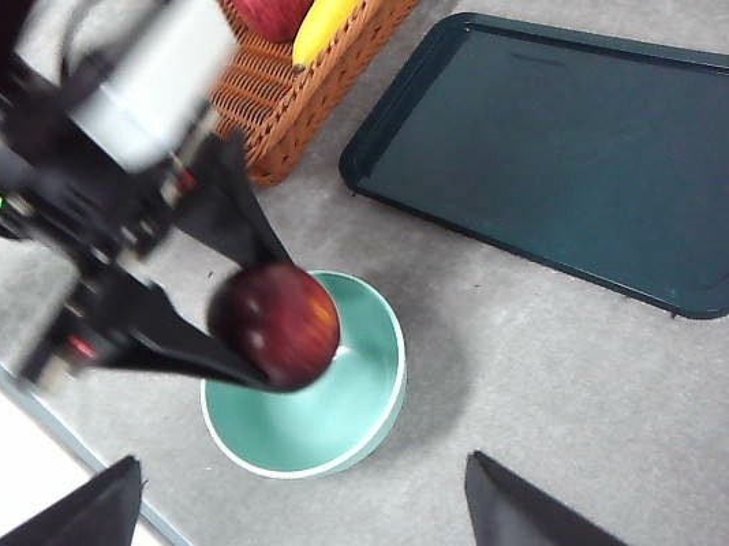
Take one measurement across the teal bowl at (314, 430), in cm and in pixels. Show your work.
Real size ≈ 11.0 cm
Edges: (240, 464), (393, 312)
Apparent size = √((393 - 240)² + (464 - 312)²) = 216 px
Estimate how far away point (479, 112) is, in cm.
42.1
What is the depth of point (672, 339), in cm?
31.6
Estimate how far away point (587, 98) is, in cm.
39.1
